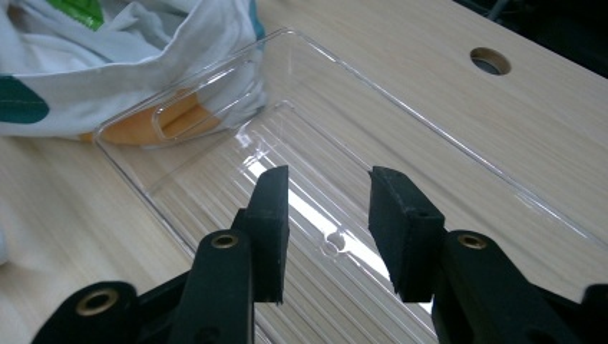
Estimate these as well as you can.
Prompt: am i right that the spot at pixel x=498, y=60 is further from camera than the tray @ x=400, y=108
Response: Yes.

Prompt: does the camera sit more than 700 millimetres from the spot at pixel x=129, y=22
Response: No.

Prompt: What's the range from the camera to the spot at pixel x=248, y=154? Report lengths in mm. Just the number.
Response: 263

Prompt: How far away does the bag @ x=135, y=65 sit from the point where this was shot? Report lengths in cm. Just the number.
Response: 16

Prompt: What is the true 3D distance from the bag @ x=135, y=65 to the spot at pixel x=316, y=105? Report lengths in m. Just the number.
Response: 0.17

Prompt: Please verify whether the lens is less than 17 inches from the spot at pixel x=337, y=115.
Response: Yes.

